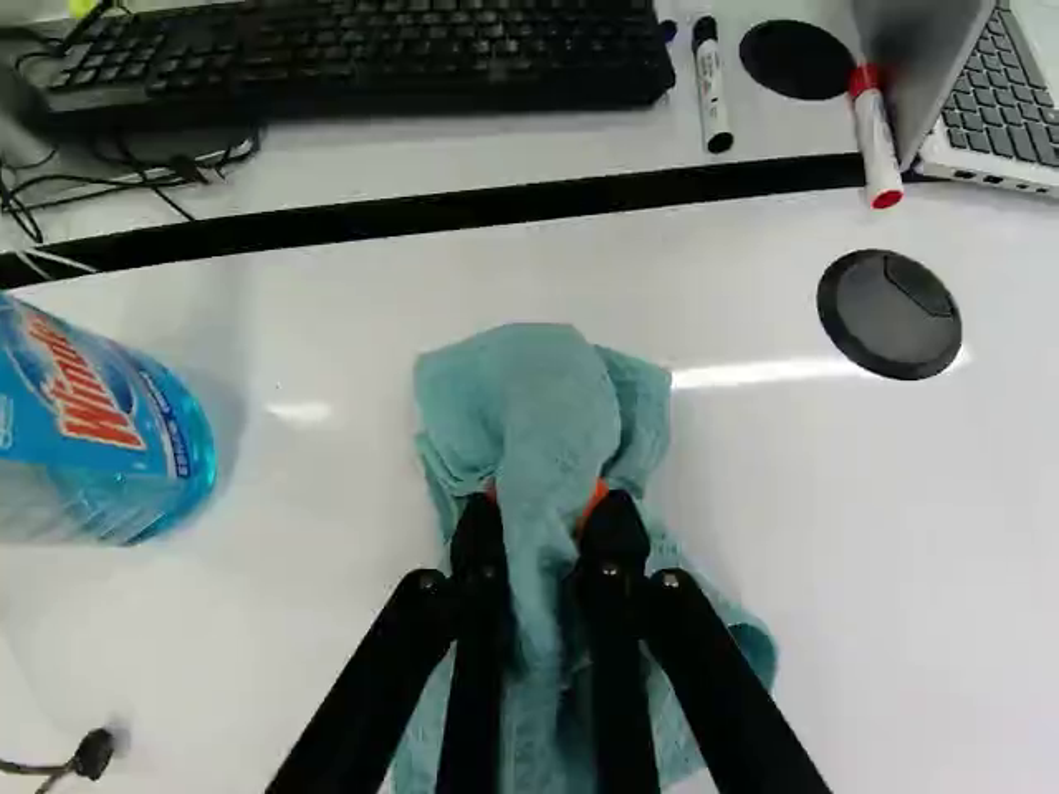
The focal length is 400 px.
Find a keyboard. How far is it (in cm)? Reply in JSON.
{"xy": [356, 58], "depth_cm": 25.7}
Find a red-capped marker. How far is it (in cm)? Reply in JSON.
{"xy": [877, 141], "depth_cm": 25.6}
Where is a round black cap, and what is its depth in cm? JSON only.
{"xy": [887, 313], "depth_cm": 24.0}
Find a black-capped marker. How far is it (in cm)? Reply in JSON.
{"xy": [712, 91], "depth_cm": 26.5}
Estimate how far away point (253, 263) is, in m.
0.257
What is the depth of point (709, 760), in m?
0.098
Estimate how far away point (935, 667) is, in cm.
18.9
